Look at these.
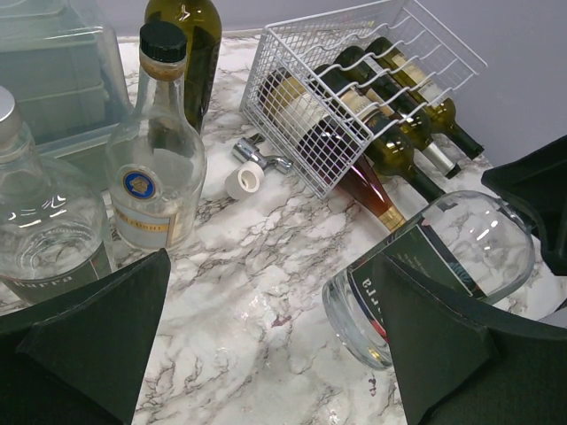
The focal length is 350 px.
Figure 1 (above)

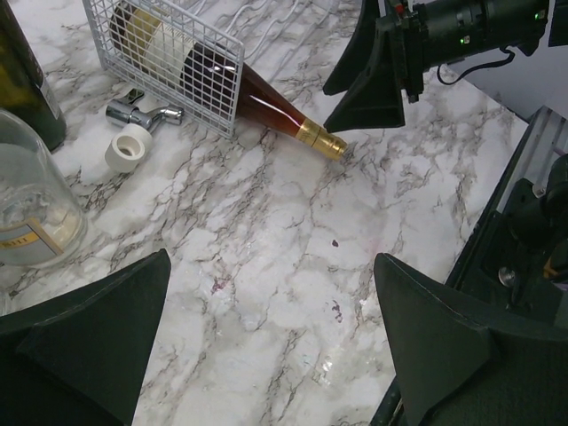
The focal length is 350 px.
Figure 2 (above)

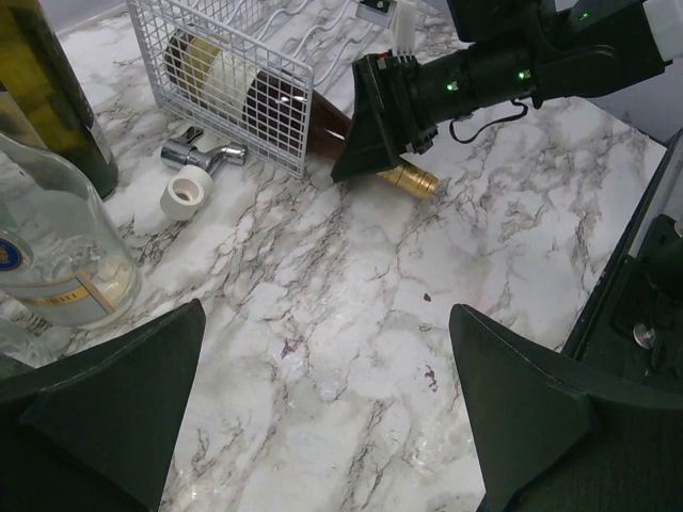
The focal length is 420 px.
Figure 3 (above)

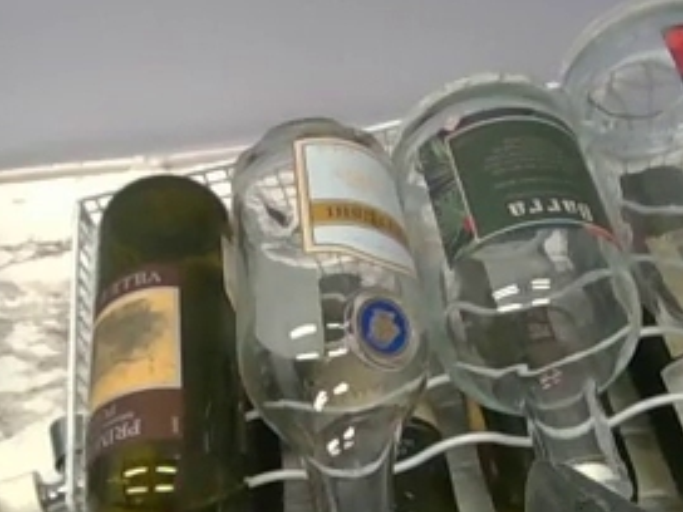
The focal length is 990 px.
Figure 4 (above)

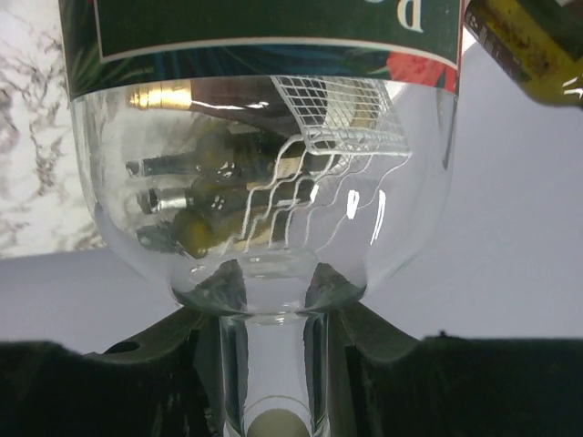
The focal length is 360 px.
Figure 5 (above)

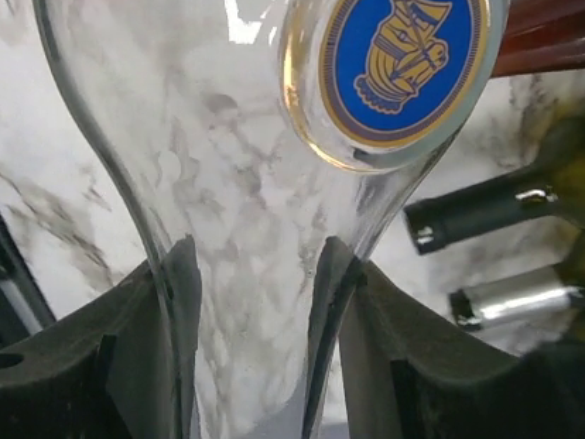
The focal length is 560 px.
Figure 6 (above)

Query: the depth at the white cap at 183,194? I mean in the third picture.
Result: 40.3 cm.
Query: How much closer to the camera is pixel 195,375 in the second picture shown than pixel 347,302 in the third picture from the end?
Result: 10.2 cm.
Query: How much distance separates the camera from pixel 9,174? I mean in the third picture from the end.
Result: 82.4 cm.
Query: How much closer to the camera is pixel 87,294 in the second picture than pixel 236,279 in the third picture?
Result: 31.3 cm.
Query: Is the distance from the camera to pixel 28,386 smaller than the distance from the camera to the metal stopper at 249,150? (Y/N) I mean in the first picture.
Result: Y.
